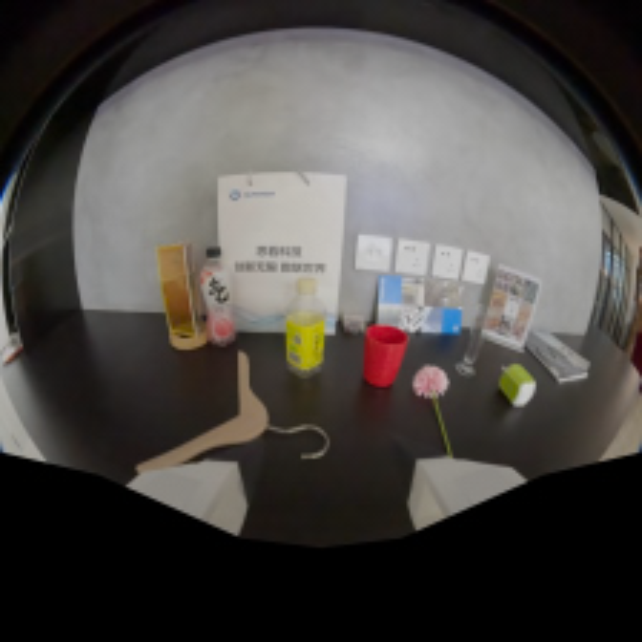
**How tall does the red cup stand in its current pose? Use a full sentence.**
The red cup rises 9.0 centimeters from the work surface.

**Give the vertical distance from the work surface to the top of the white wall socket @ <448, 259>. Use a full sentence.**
The top of the white wall socket @ <448, 259> is 22.0 centimeters above the work surface.

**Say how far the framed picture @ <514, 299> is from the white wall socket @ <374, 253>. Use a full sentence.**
The framed picture @ <514, 299> and the white wall socket @ <374, 253> sit about 42.2 centimeters from each other.

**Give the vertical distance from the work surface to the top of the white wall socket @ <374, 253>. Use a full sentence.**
Measured up from the work surface, the highest point of the white wall socket @ <374, 253> is at 21.7 centimeters.

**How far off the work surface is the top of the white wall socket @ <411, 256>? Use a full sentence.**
The top of the white wall socket @ <411, 256> is 21.9 centimeters above the work surface.

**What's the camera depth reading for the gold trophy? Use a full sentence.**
The gold trophy sits 43.8 centimeters from the camera.

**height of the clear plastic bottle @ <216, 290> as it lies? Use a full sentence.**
In this pose, the height of the clear plastic bottle @ <216, 290> is 18.3 centimeters.

